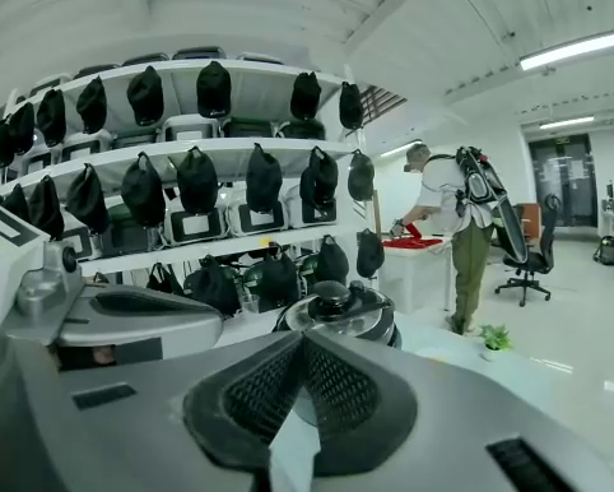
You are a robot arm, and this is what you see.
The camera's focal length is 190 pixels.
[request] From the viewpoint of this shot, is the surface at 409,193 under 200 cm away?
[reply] Nope
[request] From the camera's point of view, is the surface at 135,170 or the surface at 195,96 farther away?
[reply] The surface at 195,96
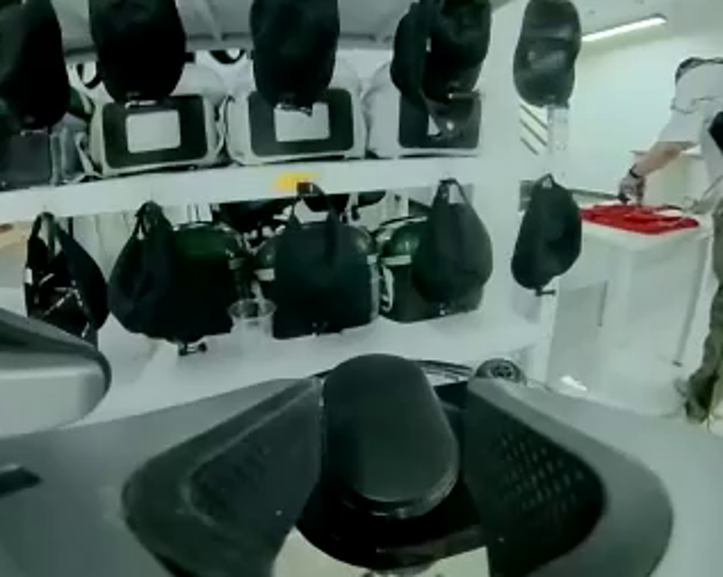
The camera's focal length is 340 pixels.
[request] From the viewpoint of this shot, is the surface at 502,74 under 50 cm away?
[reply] Nope
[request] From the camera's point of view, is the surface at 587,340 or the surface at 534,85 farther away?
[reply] The surface at 587,340
